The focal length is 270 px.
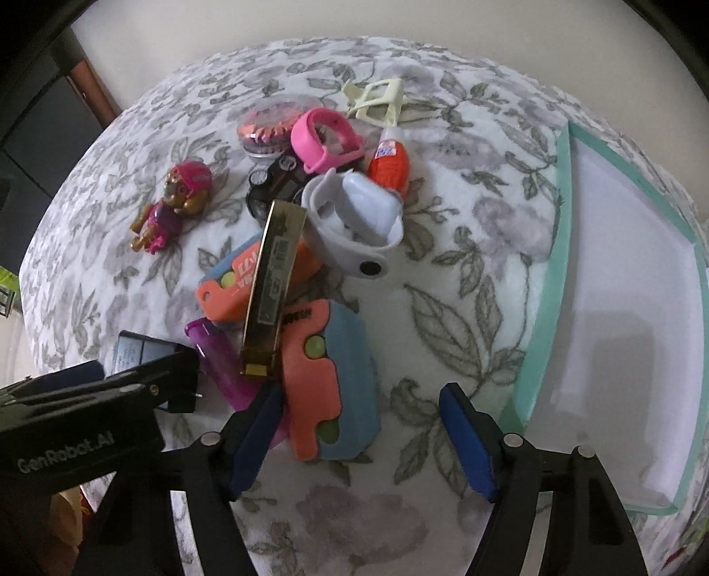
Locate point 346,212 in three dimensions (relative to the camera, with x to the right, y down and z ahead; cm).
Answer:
(-0.7, -5.4, 14.2)

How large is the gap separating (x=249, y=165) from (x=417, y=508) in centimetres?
25.7

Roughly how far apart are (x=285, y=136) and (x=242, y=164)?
0.166 feet

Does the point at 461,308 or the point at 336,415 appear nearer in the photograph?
the point at 336,415

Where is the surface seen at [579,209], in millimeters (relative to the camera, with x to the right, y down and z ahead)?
(173, -81, 151)

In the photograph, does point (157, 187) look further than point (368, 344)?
Yes

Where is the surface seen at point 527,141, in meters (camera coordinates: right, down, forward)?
(0.154, -0.157, 0.178)

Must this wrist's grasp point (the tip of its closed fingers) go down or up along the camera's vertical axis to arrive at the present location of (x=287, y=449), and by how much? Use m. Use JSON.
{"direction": "down", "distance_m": 0.032}

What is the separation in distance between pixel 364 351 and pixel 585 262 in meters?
0.162

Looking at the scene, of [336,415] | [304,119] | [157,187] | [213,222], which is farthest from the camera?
[157,187]

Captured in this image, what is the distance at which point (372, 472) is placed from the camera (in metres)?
0.116

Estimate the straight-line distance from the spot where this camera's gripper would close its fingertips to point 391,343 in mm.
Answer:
26

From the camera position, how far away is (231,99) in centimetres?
23.4

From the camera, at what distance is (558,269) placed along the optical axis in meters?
0.118

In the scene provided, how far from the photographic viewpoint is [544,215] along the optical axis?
0.153m

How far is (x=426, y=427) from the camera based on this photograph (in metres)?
0.121

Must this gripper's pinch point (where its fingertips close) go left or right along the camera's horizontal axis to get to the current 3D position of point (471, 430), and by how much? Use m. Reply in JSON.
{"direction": "right", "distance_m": 0.034}

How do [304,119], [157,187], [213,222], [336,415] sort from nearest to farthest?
[336,415] → [304,119] → [213,222] → [157,187]

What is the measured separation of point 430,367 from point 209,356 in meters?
0.110

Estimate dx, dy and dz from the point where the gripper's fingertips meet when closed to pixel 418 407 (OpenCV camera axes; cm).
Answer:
(2.7, 1.0, -0.4)

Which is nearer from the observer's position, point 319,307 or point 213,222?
point 319,307

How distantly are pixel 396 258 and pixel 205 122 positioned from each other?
283 mm

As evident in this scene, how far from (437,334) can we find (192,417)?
0.145 meters

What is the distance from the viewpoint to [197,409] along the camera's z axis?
13.0 centimetres

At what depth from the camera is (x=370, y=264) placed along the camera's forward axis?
11.9 cm

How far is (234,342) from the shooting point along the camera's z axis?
138 mm

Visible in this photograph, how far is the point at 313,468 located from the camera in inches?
4.66
